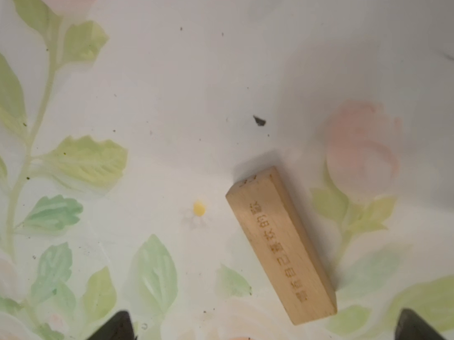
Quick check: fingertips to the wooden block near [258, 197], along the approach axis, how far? approximately 2.0 inches
